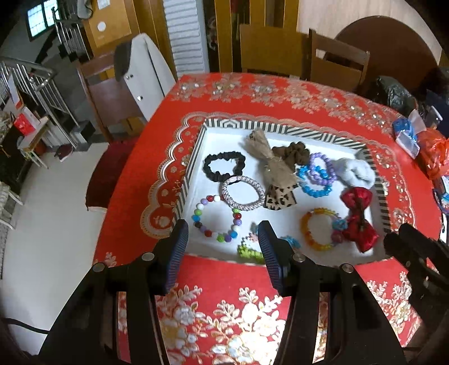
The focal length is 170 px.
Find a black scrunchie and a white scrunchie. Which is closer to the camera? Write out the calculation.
Black scrunchie: pixel (215, 176), depth ≈ 26.2 cm
White scrunchie: pixel (356, 173), depth ≈ 22.6 cm
Comparison: 22.6 < 26.2
Answer: white scrunchie
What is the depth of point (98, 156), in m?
1.383
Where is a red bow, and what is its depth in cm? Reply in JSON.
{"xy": [359, 231], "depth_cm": 19.7}
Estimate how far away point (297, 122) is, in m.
0.341
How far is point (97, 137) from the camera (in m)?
1.548
